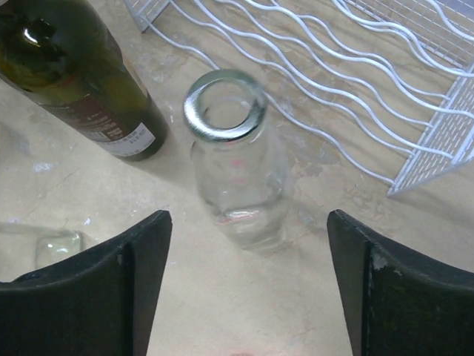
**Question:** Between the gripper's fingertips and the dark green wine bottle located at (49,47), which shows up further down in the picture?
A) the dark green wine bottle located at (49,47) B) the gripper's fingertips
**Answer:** B

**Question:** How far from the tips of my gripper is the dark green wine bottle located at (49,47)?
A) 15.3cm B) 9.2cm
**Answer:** A

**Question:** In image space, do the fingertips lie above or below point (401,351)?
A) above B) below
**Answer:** A

